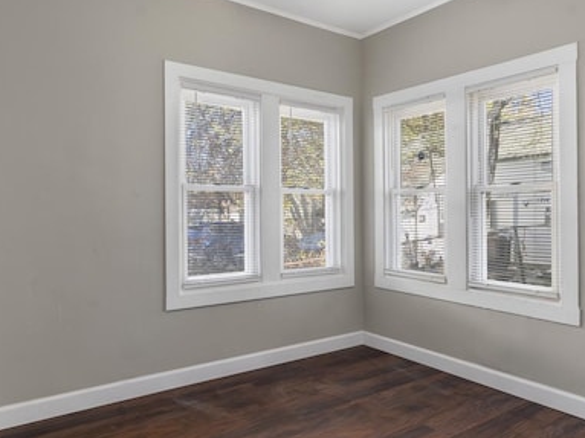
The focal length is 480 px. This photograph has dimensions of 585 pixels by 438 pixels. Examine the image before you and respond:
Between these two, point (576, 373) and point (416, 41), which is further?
point (416, 41)

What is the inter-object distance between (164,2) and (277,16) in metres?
0.92

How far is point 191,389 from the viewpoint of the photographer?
10.8 ft

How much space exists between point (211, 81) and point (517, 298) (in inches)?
102

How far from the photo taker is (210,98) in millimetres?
3505

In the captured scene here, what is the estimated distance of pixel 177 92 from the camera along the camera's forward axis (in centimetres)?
328

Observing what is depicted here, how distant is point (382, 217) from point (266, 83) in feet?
4.90

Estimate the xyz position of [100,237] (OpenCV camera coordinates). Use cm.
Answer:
(-120, 11, 303)

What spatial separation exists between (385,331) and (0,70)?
3348 millimetres

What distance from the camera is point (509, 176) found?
10.5 feet

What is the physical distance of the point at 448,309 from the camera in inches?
141

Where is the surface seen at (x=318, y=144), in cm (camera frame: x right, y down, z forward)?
(23, -65, 413)

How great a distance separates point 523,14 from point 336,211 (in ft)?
6.76

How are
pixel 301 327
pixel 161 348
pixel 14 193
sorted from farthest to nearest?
1. pixel 301 327
2. pixel 161 348
3. pixel 14 193

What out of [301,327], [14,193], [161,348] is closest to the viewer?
[14,193]

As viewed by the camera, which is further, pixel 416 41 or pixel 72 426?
pixel 416 41

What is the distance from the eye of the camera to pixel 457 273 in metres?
3.48

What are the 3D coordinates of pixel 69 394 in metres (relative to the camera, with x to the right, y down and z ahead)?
(-1.34, 1.06, 2.94)

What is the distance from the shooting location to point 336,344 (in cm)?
411

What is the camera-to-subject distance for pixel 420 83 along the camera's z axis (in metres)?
3.72

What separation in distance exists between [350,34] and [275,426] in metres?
3.23

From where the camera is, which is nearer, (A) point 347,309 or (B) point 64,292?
(B) point 64,292

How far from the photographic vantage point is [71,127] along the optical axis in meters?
2.93
